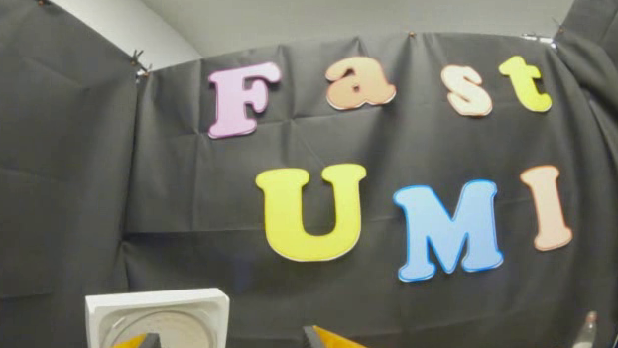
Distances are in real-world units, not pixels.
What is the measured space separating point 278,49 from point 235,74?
8.86 inches

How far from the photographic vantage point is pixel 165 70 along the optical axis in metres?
1.373

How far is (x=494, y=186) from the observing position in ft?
2.993

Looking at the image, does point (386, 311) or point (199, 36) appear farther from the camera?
point (199, 36)

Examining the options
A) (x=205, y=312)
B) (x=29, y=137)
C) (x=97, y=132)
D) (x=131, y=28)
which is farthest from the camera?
(x=131, y=28)

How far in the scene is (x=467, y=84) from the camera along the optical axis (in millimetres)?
1042

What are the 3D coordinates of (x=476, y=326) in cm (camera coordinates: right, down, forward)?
(55.7, 50.0, 77.9)

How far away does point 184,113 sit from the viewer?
1.234 m

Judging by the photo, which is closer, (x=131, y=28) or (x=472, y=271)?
(x=472, y=271)

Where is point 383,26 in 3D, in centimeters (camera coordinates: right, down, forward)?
(79.0, -156.5, 267.8)

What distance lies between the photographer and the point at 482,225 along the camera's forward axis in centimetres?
88.5

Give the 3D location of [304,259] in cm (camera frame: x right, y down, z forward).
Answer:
(-0.7, 29.4, 94.1)

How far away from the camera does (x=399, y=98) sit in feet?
3.503

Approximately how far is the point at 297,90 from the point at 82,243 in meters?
1.009

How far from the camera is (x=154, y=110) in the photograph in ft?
4.219

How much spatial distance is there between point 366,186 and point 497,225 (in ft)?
1.522

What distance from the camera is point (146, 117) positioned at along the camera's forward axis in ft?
4.211

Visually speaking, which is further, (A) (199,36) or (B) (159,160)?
(A) (199,36)

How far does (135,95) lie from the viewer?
1339 millimetres

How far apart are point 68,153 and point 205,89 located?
63.9 centimetres

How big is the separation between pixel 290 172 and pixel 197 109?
523mm

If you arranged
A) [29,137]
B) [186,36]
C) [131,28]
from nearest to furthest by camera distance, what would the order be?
[29,137] < [131,28] < [186,36]

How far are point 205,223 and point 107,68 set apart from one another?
92.8 cm
